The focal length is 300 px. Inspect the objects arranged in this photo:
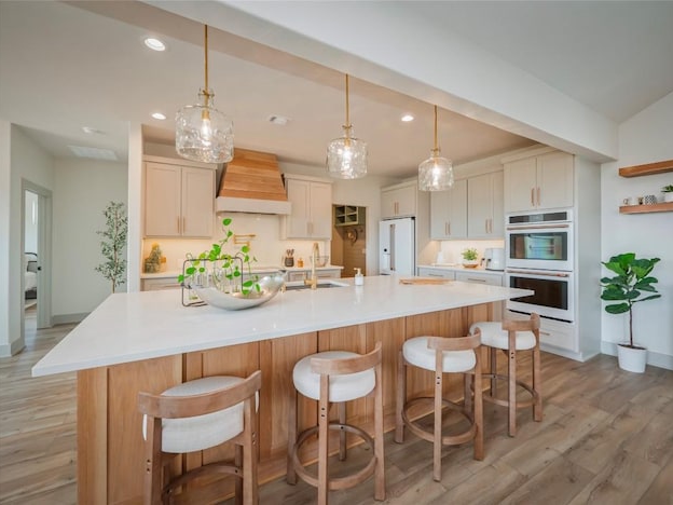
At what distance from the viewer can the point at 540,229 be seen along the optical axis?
3.58 m

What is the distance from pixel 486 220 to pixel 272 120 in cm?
327

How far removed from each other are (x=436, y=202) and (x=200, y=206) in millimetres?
3728

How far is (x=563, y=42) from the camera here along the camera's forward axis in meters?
2.19

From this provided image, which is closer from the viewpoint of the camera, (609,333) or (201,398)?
(201,398)

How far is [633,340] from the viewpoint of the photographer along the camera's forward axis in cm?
341

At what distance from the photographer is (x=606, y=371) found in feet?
10.2

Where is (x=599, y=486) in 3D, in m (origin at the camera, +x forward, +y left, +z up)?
(1.64, -1.42, -1.27)

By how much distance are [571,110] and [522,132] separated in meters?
0.74

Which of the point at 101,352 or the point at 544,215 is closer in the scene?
the point at 101,352

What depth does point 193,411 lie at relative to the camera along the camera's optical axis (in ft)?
3.33

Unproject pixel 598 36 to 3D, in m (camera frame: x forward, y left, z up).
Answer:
(2.17, -1.88, 1.55)

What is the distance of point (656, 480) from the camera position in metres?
1.68

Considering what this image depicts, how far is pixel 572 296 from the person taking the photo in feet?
10.9

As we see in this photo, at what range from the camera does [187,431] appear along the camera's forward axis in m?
1.10

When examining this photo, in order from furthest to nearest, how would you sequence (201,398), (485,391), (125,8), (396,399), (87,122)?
(87,122), (485,391), (396,399), (125,8), (201,398)

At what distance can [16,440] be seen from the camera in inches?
79.4

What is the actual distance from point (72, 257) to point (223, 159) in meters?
4.36

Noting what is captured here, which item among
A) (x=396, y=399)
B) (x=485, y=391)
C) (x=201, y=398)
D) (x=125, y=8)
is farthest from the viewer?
(x=485, y=391)

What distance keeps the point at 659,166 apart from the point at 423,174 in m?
2.44

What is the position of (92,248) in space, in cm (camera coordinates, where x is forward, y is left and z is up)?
(498, 398, 6)

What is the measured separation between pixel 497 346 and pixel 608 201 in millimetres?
2846

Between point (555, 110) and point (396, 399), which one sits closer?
point (396, 399)
